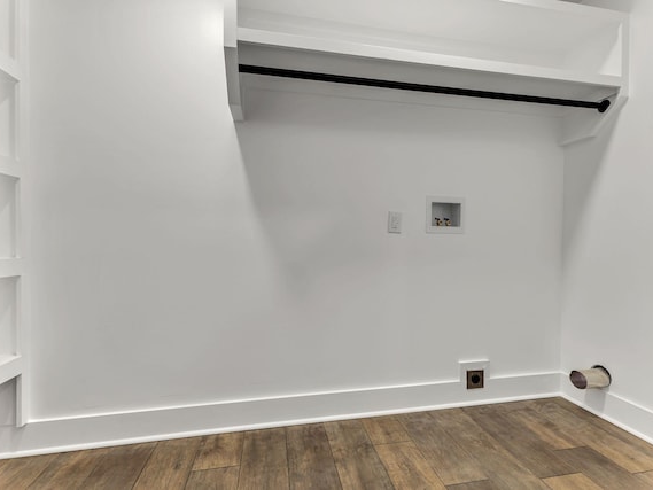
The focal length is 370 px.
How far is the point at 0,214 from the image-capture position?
137cm

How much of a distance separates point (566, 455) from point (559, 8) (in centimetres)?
177

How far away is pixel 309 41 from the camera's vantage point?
129cm

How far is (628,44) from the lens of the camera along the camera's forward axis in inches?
61.7

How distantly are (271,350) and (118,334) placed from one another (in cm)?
62

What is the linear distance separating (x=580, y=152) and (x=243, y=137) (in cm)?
163

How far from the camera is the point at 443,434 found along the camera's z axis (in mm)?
1528

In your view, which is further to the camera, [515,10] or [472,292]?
[472,292]

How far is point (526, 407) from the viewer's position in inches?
69.1

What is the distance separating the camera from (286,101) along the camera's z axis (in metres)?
1.63

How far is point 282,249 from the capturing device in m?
1.64

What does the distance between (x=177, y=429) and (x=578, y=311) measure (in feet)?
6.38

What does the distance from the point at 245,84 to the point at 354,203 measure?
682mm

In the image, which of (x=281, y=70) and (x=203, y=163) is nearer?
(x=281, y=70)

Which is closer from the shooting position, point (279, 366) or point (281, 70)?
point (281, 70)

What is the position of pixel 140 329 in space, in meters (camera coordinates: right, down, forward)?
(-0.76, 0.35, 1.53)

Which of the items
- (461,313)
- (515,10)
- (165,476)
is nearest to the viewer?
(165,476)

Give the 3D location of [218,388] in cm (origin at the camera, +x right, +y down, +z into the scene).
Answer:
(-46, 61, 159)

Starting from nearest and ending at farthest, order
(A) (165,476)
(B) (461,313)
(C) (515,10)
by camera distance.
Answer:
(A) (165,476)
(C) (515,10)
(B) (461,313)

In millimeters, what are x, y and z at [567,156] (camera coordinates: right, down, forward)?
(1249, -458, 1887)

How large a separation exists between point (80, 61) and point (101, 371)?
1226 millimetres

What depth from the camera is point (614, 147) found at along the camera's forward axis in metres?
1.63

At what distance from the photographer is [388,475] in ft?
4.14
